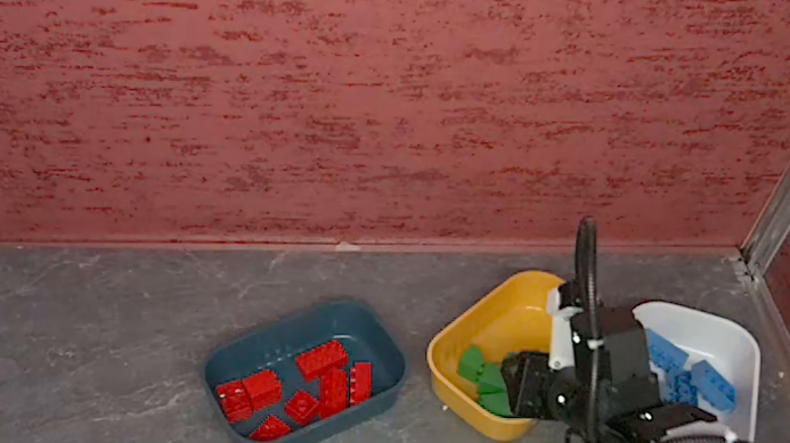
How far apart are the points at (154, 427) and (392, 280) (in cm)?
40.5
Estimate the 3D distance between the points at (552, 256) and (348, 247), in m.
0.307
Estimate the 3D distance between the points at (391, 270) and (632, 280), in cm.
35.3
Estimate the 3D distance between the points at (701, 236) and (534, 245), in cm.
25.7
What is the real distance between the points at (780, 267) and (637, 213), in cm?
24.0
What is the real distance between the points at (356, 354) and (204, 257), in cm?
29.5
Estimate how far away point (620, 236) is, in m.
1.253
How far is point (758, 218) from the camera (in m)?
1.228
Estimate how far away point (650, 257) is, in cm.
123.6
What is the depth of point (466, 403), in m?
0.992
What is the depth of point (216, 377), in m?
1.036
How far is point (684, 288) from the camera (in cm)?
119.4
